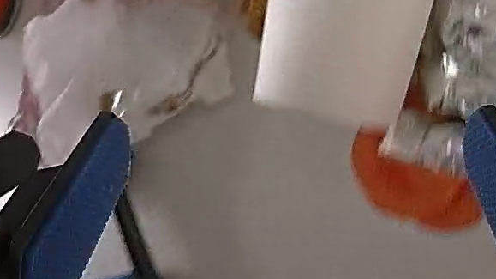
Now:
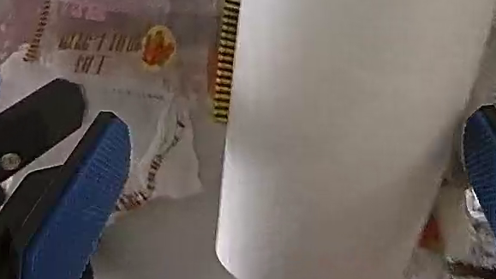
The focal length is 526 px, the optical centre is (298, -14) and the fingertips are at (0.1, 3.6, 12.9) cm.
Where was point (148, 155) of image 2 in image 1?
[192, 60]
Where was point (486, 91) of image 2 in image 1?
out of view
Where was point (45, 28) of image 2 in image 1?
out of view
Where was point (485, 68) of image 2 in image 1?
out of view
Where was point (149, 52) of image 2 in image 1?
out of view
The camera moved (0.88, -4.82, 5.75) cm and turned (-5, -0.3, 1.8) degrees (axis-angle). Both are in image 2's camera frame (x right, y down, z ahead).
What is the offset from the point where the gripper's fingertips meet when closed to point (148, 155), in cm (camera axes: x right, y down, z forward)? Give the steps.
Same point in image 1: (192, 60)
Lens distortion: noticeable, but triangulation still works here
With the camera's turn undone = (192, 60) rotated by (5, 0.3, -1.8) degrees = (197, 17)
Disparity in y = 17 - 155 = -138 px
Pixels from centre = 17 - (-14) = 31 px
Depth = (focal length * move down - pixels from centre * move ahead) / disparity = (526 * (-4.82) - 31 * 5.75) / (-138) = (-2535.32 - 178.25) / (-138) = -2713.57 / (-138) = 19.7 cm
Right of the camera: about -6.0 cm
Down from the camera: about 6.8 cm
From the fingertips = (right, down, depth) - fingertips = (-6.0, 6.8, 19.7) - (0.1, 3.6, 12.9) = (-6.1, 3.2, 6.8) cm
Between the fingers? no
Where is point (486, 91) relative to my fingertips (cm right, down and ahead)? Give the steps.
Same point in image 1: out of view, so can't triangulate
Depth: about 13.5 cm
Right of the camera: about 5.1 cm
Down from the camera: about 2.9 cm
From the fingertips = (right, down, depth) - fingertips = (5.1, 2.9, 13.5) - (0.1, 3.6, 12.9) = (5.0, -0.7, 0.6) cm
Between the fingers? maybe
